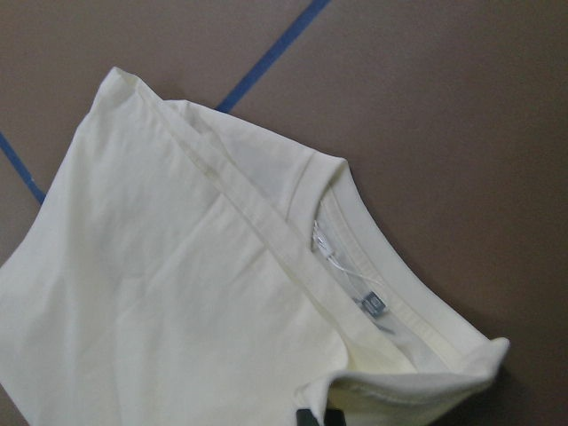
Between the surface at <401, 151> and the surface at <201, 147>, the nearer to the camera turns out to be the surface at <401, 151>.
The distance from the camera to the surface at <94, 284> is 13.6 inches.
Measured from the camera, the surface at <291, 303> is 11.4 inches away.
